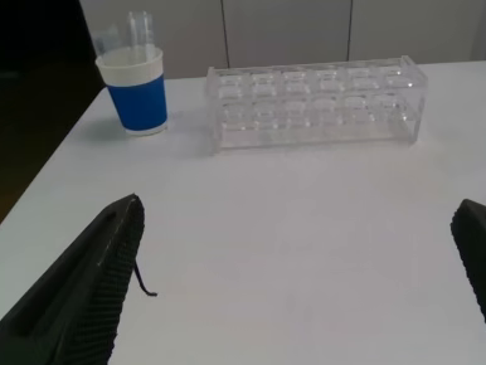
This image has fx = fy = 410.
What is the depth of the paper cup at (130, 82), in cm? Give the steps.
Real span ≈ 10.2 cm
Edges: (128, 47), (135, 134)
Span in pixels = sqrt((135 - 128)^2 + (134 - 47)^2) = 87 px
Depth = focal length * real span / span in pixels = 410 * 10.2 / 87 = 48.1 cm
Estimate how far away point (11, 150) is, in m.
2.073
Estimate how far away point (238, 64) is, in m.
1.361
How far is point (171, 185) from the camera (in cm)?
43.0
